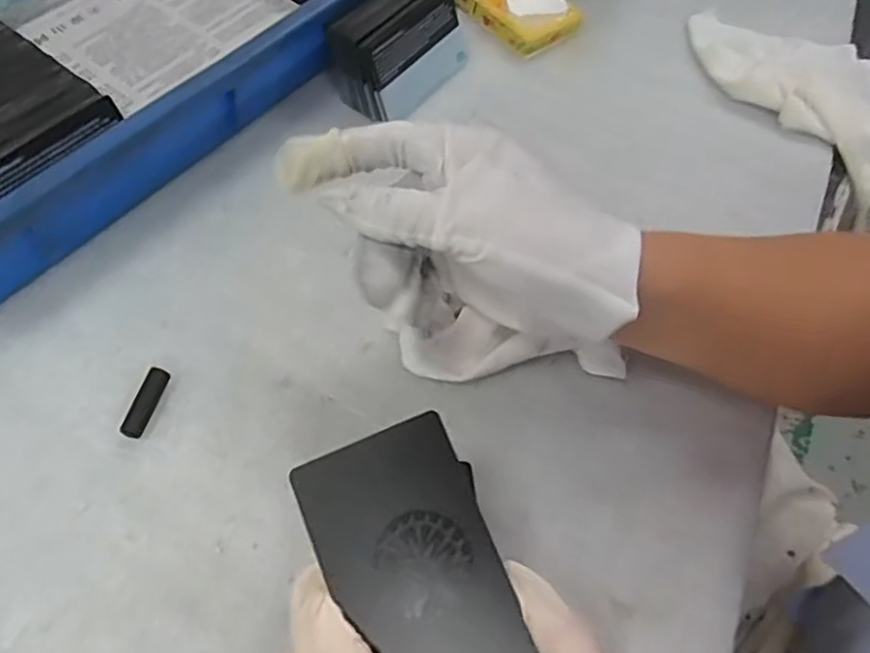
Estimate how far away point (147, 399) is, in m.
0.29
